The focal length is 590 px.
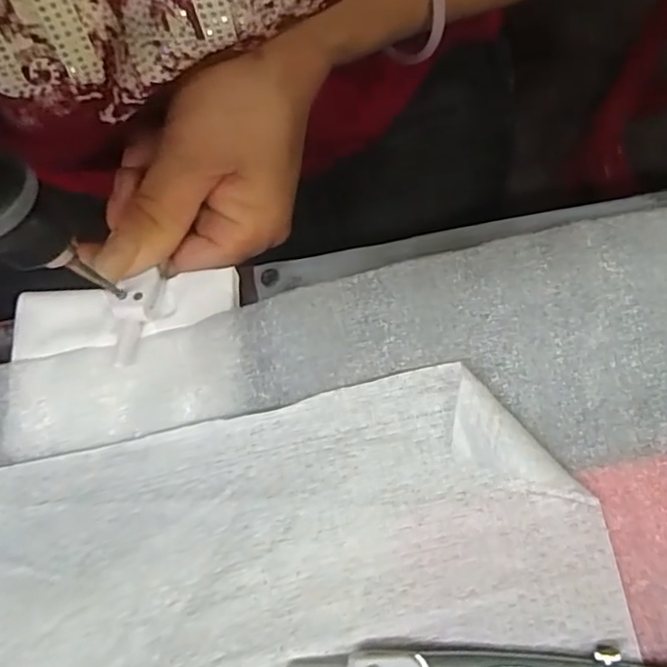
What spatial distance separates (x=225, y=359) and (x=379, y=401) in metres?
0.059

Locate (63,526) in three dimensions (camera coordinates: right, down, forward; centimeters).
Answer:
(-8.9, 6.5, 22.7)

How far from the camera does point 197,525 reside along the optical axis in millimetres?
216

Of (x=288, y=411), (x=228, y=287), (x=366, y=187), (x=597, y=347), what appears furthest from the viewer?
(x=366, y=187)

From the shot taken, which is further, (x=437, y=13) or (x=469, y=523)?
(x=437, y=13)

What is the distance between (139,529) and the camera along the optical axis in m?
0.221

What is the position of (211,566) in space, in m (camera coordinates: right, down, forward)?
(-0.037, 0.076, 0.210)

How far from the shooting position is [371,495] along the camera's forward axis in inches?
7.85

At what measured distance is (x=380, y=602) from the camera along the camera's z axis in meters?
0.196

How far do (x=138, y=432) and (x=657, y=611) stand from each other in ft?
0.611

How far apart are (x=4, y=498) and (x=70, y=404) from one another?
0.119ft

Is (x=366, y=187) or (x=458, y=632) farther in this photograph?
(x=366, y=187)

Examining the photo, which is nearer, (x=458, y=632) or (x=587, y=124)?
(x=458, y=632)

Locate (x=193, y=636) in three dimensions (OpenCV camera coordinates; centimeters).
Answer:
(-4.2, 9.5, 20.6)

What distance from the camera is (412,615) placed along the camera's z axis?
0.194 m

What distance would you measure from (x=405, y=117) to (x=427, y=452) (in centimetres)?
21.5

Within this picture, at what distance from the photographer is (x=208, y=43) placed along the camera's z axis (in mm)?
196

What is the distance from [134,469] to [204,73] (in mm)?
144

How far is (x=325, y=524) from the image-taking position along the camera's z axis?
20.2 cm

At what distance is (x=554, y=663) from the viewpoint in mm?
178

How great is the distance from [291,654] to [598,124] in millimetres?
746

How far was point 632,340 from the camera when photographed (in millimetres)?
189

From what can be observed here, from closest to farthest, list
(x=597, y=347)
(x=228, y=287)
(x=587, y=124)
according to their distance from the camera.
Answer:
(x=597, y=347) → (x=228, y=287) → (x=587, y=124)
